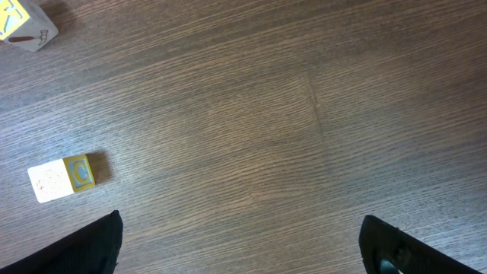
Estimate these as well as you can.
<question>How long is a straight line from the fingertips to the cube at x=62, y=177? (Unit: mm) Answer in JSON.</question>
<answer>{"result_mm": 173}</answer>
